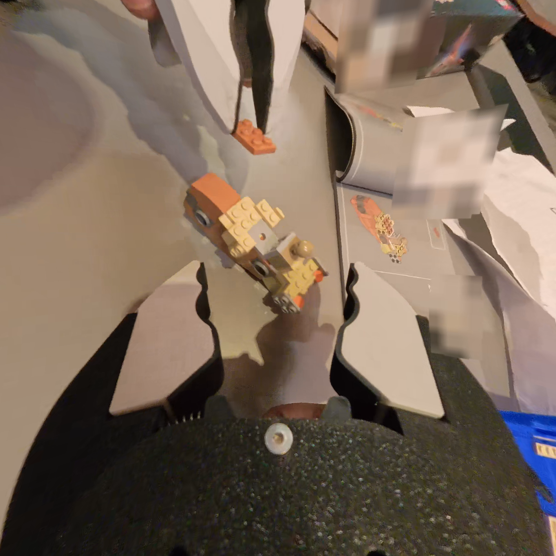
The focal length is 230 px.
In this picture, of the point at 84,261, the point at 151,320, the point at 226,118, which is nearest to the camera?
the point at 151,320

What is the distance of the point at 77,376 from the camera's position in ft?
0.21

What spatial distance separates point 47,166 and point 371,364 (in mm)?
226

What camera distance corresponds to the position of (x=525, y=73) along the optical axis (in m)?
1.82

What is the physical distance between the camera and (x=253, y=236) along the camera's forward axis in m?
0.14

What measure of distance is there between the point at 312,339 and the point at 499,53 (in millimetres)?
776

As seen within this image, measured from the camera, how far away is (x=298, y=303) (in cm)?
14.3

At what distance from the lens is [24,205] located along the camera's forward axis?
5.70 inches

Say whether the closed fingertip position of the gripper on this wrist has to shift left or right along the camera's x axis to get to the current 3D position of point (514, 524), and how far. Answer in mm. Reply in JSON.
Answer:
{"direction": "right", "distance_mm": 43}

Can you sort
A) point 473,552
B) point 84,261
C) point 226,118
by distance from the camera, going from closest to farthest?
1. point 473,552
2. point 226,118
3. point 84,261

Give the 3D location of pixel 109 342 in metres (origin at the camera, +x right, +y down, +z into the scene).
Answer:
(-0.054, 0.021, 0.075)

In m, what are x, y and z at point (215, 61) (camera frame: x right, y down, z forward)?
(-0.026, -0.088, 0.095)

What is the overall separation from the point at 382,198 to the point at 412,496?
24.2 centimetres

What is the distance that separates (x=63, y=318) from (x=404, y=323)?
0.17m

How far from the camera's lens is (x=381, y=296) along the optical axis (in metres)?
0.10

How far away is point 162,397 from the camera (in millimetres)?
60

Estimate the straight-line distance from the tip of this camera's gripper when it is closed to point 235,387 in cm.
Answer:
8.2

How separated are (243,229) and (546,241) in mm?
279

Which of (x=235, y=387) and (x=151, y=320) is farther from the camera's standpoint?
(x=235, y=387)

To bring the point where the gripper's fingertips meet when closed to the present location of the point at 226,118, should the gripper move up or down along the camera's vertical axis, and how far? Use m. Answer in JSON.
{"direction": "up", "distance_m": 0.064}

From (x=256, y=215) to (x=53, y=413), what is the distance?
4.52 inches

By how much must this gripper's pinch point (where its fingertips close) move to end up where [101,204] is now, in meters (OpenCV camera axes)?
(-0.120, -0.041, 0.015)

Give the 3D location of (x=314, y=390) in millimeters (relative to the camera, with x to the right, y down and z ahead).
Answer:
(25, 76, 158)

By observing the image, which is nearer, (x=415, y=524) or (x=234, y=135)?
(x=415, y=524)

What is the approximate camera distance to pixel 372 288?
102 millimetres

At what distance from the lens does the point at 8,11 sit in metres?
0.19

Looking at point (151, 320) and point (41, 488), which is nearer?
point (41, 488)
